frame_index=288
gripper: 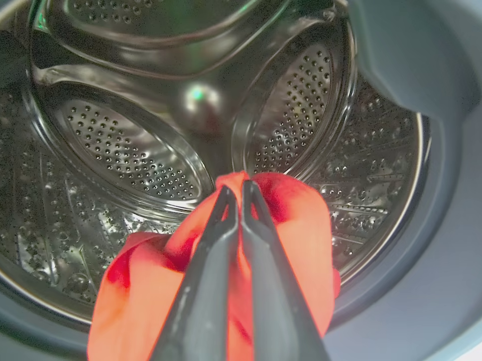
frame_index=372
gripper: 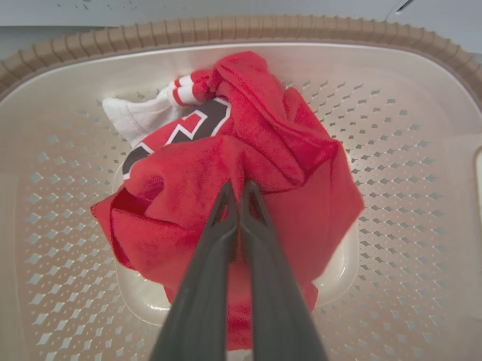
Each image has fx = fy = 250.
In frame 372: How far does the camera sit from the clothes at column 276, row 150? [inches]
It's roughly 4.6 in from the lens.
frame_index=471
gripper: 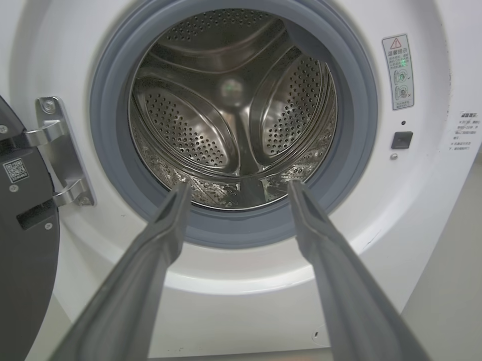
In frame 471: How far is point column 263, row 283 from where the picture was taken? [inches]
The depth is 16.2 in.
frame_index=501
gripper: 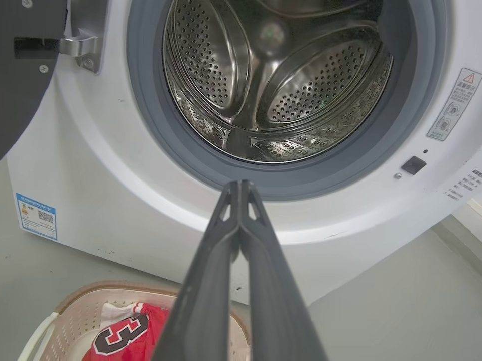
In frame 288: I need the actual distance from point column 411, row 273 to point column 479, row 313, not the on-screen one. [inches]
Looks like 2.1 in.
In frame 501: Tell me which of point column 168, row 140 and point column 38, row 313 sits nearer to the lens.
Going with point column 168, row 140.
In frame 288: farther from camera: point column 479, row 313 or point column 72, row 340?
Point column 72, row 340 lies farther out.
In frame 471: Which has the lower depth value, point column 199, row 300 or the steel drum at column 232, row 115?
Pretty sure it's point column 199, row 300.
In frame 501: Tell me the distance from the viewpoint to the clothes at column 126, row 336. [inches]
14.7 in, roughly.
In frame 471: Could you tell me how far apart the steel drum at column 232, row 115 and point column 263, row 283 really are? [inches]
16.8 in
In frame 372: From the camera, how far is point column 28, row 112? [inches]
About 5.3 in from the camera.
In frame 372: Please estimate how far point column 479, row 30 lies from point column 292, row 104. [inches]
Roughly 9.5 in.
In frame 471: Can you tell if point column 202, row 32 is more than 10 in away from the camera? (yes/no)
yes
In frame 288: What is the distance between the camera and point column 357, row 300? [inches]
About 9.2 in.
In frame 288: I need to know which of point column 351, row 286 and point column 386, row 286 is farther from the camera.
Point column 351, row 286, by depth.
